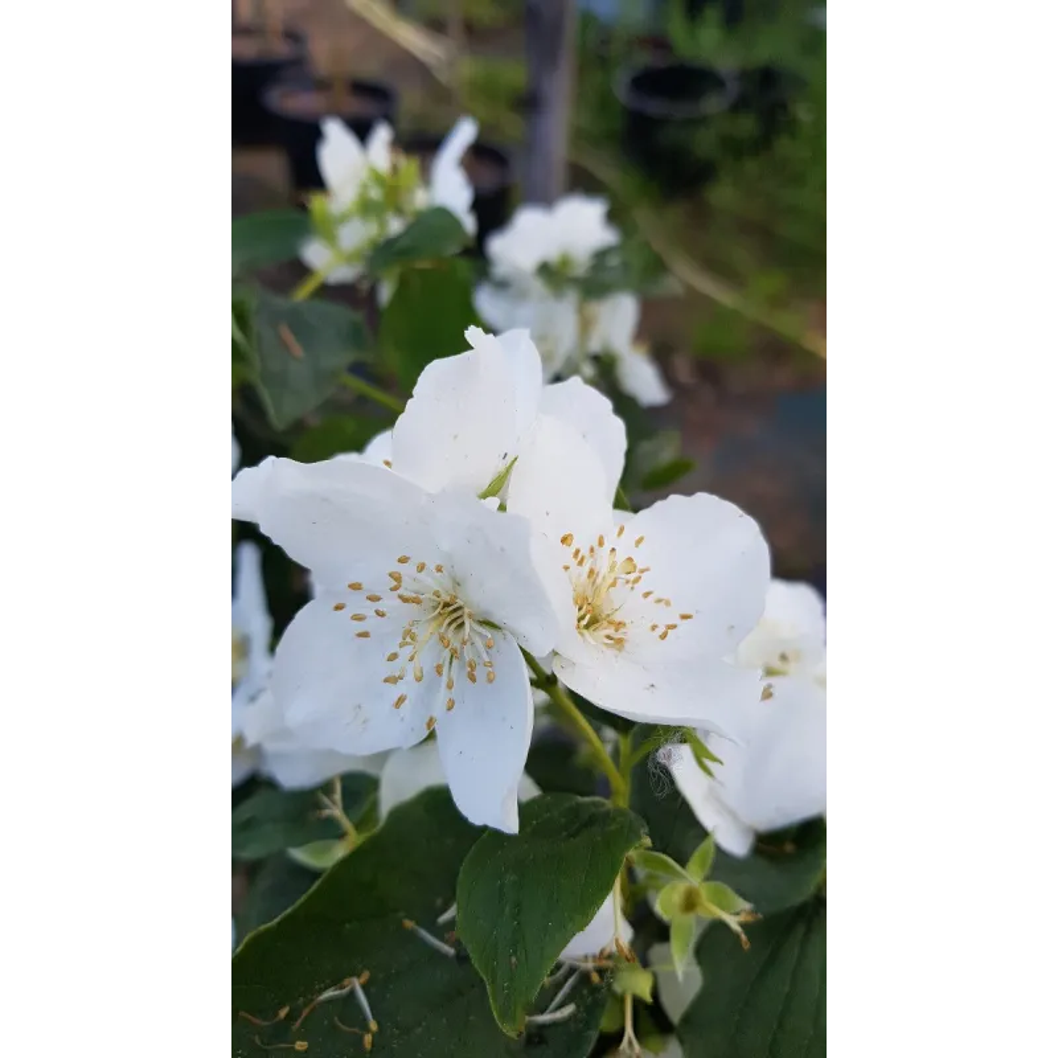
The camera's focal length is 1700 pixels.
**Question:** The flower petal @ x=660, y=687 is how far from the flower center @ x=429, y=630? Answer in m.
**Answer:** Approximately 0.029 metres.

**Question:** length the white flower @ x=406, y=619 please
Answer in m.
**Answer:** It comes to about 0.050 metres.

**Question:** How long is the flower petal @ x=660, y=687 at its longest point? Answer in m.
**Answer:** I'd say 0.024 metres.

